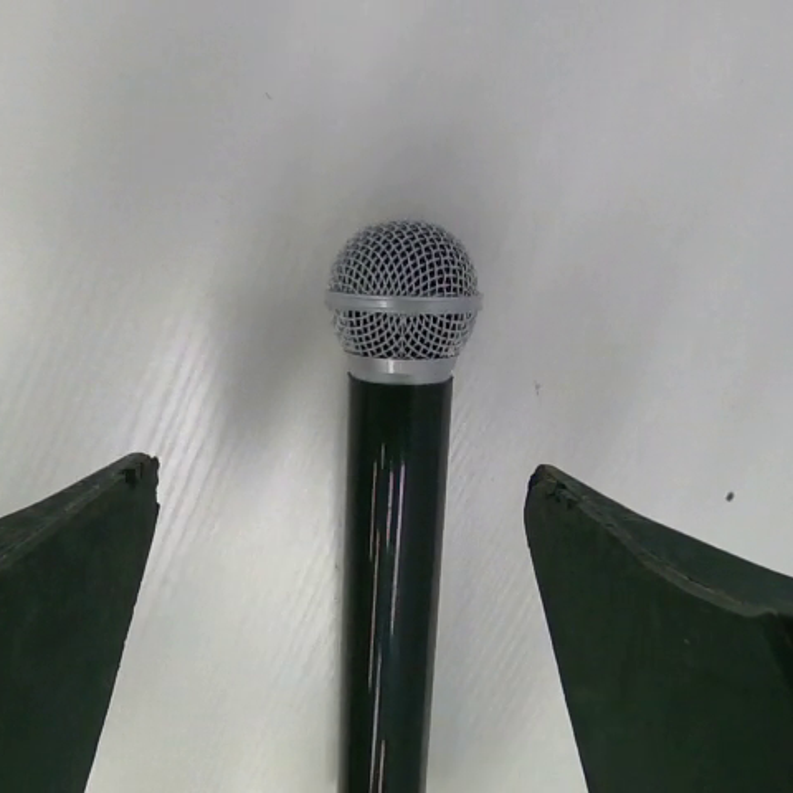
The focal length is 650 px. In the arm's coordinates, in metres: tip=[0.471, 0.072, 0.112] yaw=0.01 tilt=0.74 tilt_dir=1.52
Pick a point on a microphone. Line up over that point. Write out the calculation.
Microphone: pixel (403, 298)
Going straight down, the gripper lands at: (327, 406)
Gap right in the image ≈ 0.021 m
Gap up in the image ≈ 0.041 m
Image right, in the arm's axes = (cos(yaw), sin(yaw)) = (cos(0.01), sin(0.01)) = (1.000, 0.010)
Image up, in the arm's axes = (-sin(yaw), cos(yaw)) = (-0.010, 1.000)
Move = gap right × image right + gap up × image up = 0.021 × (1.000, 0.010) + 0.041 × (-0.010, 1.000) = (0.021, 0.041) m
Target = tip + move = (0.471, 0.072) + (0.021, 0.041) = (0.492, 0.113) m
Length of the move = √(0.021² + 0.041²) = 0.046 m
Lined up to begin with (within 0.02 m)? 0.046 ≥ 0.02, so no
